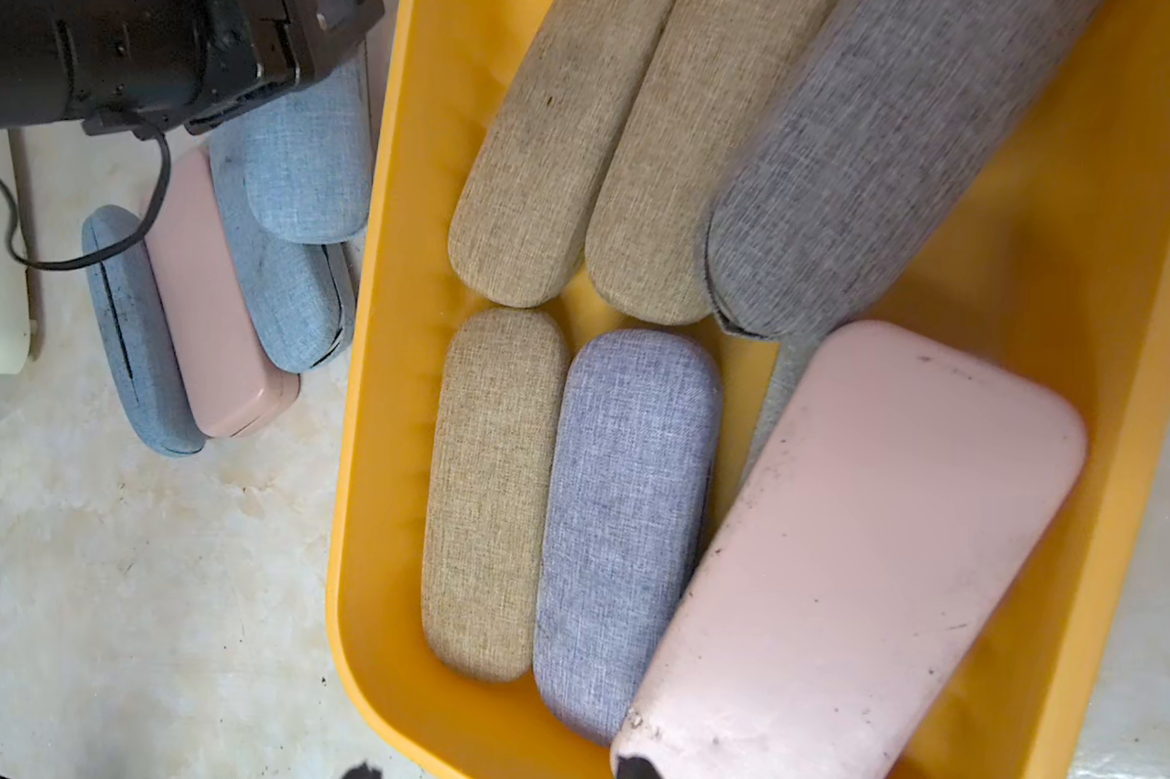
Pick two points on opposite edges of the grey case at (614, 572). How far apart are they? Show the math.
Actual span ≈ 15.7 cm
Opposite edges: (587, 736), (654, 331)
Span in the image = √((654 − 587)² + (736 − 331)²) = 411 px
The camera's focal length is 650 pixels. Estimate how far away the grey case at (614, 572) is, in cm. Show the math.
Distance = focal length × actual span ÷ span in the image = 650 × 15.7 ÷ 411 = 24.8 cm
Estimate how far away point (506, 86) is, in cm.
30.6
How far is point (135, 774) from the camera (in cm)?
49.5
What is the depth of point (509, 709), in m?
0.29
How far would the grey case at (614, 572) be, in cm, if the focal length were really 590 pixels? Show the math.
Distance = focal length × actual span ÷ span in the image = 590 × 15.7 ÷ 411 = 22.5 cm
